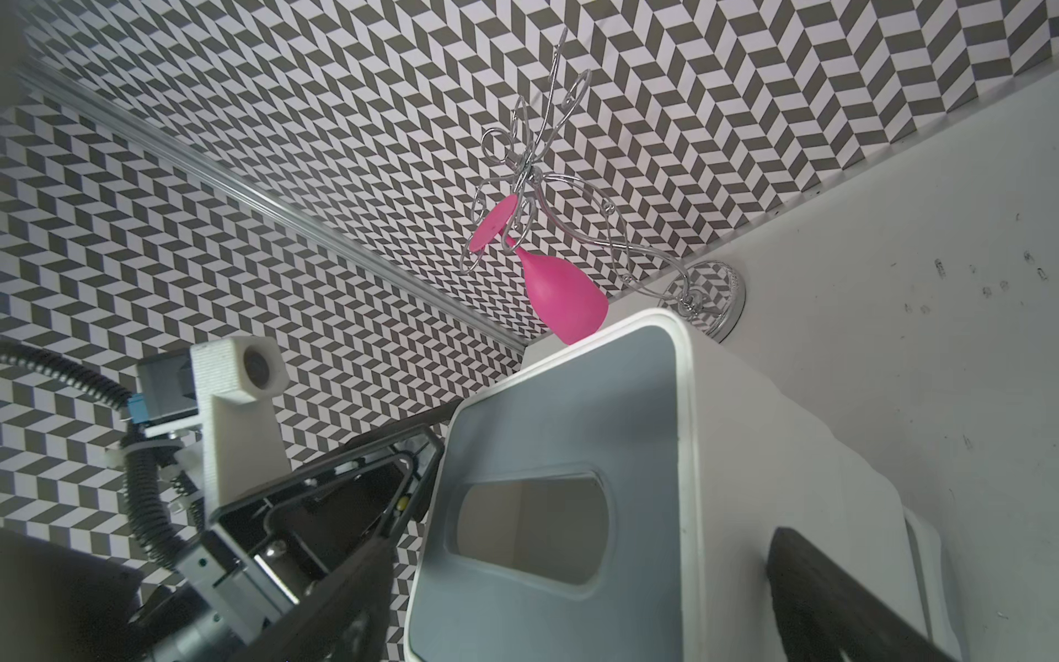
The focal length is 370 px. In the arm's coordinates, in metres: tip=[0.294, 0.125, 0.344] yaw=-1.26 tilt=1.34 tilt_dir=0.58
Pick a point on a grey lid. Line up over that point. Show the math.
Grey lid: at (590, 417)
Spot straight below the gripper: (599, 565)
Offset right in the image ≈ 0.008 m (as if seen from straight overhead; perspective puts the point's pixel left of the landing spot)
Offset up in the image ≈ 0.036 m
Image right, in the arm's axes = (cos(yaw), sin(yaw)) = (cos(-1.26), sin(-1.26)) = (0.306, -0.952)
Image up, in the arm's axes = (-sin(yaw), cos(yaw)) = (0.952, 0.306)
Move = offset right × image right + offset up × image up = 0.008 × (0.306, -0.952) + 0.036 × (0.952, 0.306) = (0.037, 0.003) m
Goal = tip + move = (0.294, 0.125) + (0.037, 0.003) = (0.331, 0.128) m
Length of the move = √(0.037² + 0.003²) = 0.037 m
Lined up to begin with (within 0.02 m)? 0.037 ≥ 0.02, so no
